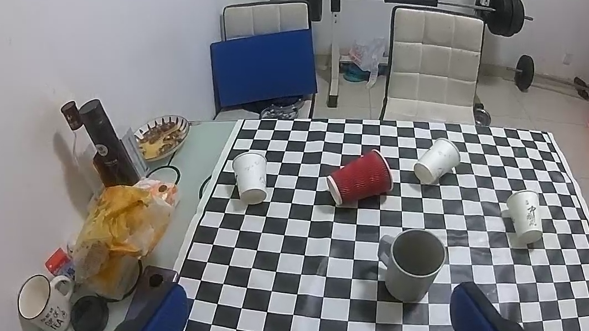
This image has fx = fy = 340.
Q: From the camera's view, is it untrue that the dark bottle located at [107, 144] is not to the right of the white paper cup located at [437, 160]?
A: no
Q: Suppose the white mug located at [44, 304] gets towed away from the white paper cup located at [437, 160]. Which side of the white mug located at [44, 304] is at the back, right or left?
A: right
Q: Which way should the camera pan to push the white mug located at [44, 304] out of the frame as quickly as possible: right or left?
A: right
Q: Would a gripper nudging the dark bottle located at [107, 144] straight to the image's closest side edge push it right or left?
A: left
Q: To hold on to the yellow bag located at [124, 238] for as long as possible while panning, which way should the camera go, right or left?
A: left
